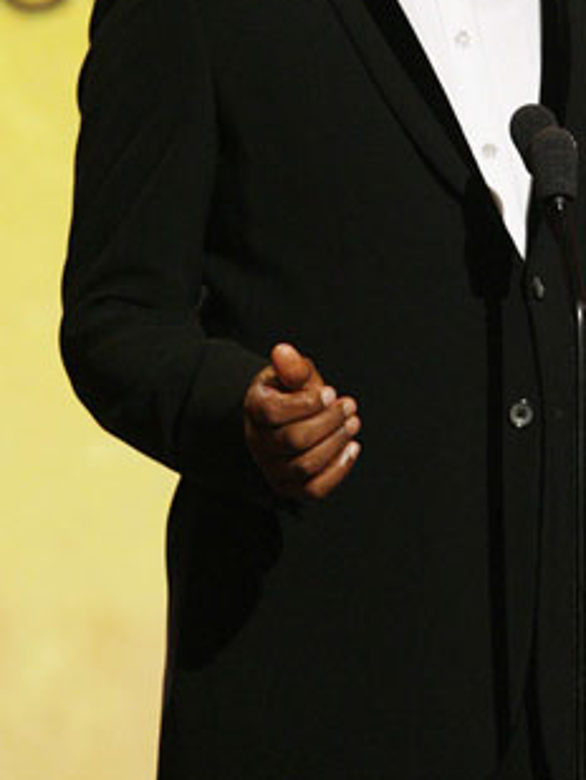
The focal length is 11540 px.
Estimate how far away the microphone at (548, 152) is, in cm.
845.3
